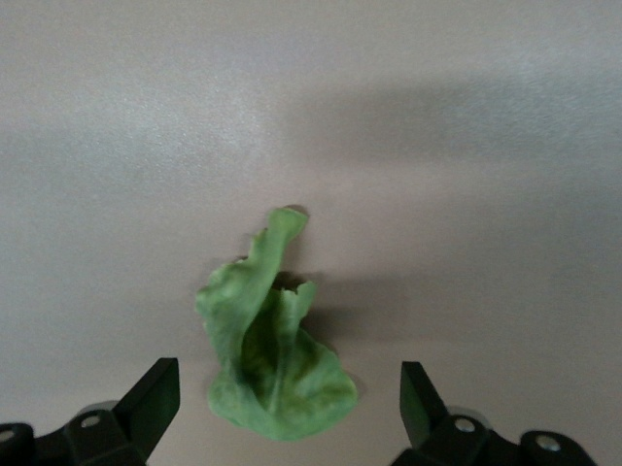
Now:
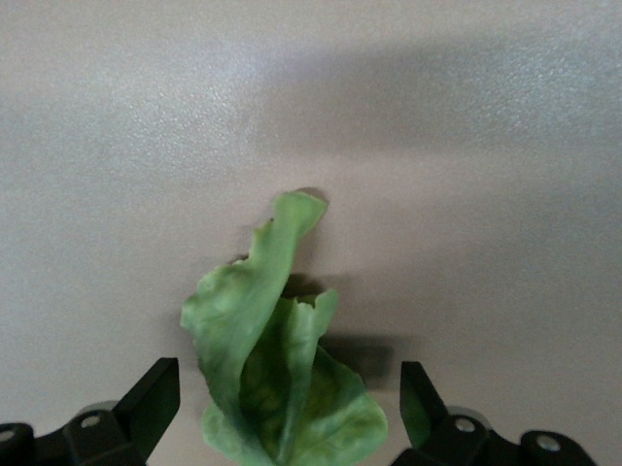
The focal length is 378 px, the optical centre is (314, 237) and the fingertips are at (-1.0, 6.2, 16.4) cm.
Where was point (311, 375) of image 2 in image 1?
[295, 348]
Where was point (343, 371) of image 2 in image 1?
[321, 349]
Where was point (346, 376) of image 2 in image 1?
[323, 353]
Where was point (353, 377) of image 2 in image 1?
[329, 354]
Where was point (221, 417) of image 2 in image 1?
[224, 385]
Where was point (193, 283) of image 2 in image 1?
[204, 278]
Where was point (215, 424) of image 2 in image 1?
[219, 392]
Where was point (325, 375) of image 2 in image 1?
[306, 351]
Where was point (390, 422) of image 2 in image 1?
[360, 394]
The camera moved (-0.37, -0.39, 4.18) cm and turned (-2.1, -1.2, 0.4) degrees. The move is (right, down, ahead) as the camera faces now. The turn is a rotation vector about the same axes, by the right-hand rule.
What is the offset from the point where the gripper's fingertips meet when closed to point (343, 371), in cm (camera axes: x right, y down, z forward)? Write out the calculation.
In image 1: (321, 349)
Lens distortion: small
Without the rotation = (321, 349) rotated by (2.1, 1.2, -0.4) degrees = (330, 334)
Shift in y = 334 − 371 = -37 px
Pixels from centre = 334 − 237 = 97 px
Depth = (focal length × move down − pixels from centre × move ahead) ÷ shift = (378 × (-0.39) − 97 × 4.18) ÷ (-37) = (-147.42 − 405.46) ÷ (-37) = -552.88 ÷ (-37) = 14.9 cm
Right of the camera = (x − centre x) × depth ÷ focal length = (343 − 314) × 14.9 ÷ 378 = 1.1 cm
Down from the camera = (y − centre y) × depth ÷ focal length = (371 − 237) × 14.9 ÷ 378 = 5.3 cm
Offset = (right, down, depth) − fingertips = (1.1, 5.3, 14.9) − (-1.0, 6.2, 16.4) = (2.1, -0.9, -1.5) cm
Between the fingers? maybe
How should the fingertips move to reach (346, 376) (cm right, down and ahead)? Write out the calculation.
In image 1: (323, 353)
Lens distortion: small
Without the rotation = (323, 353) rotated by (2.1, 1.2, -0.4) degrees = (332, 338)
Shift in y = 338 − 376 = -38 px
Pixels from centre = 338 − 237 = 101 px
Depth = (focal length × move down − pixels from centre × move ahead) ÷ shift = (378 × (-0.39) − 101 × 4.18) ÷ (-38) = (-147.42 − 422.18) ÷ (-38) = -569.6 ÷ (-38) = 15.0 cm
Right of the camera = (x − centre x) × depth ÷ focal length = (346 − 314) × 15.0 ÷ 378 = 1.3 cm
Down from the camera = (y − centre y) × depth ÷ focal length = (376 − 237) × 15.0 ÷ 378 = 5.5 cm
Offset = (right, down, depth) − fingertips = (1.3, 5.5, 15.0) − (-1.0, 6.2, 16.4) = (2.3, -0.7, -1.4) cm
Between the fingers? maybe
